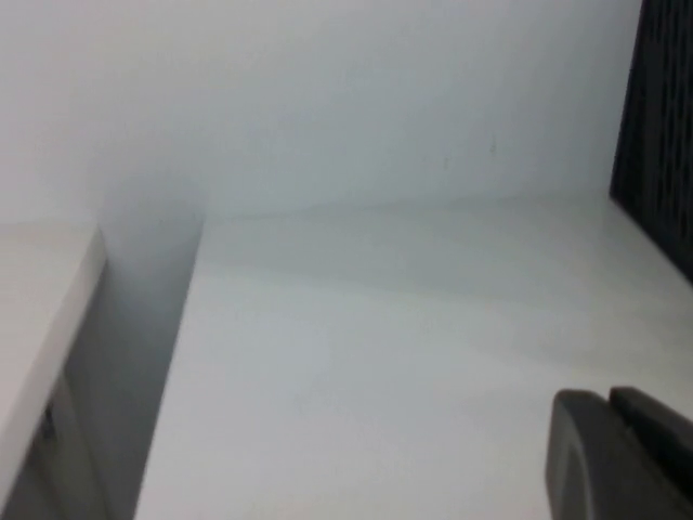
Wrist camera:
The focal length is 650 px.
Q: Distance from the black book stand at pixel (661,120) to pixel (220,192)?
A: Estimated: 38.4 cm.
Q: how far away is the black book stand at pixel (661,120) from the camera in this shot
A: Roughly 53.7 cm.
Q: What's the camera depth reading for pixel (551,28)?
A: That's 55.9 cm.
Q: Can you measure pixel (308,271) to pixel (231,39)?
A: Roughly 20.2 cm.
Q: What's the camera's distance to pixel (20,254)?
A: Looks like 57.5 cm.
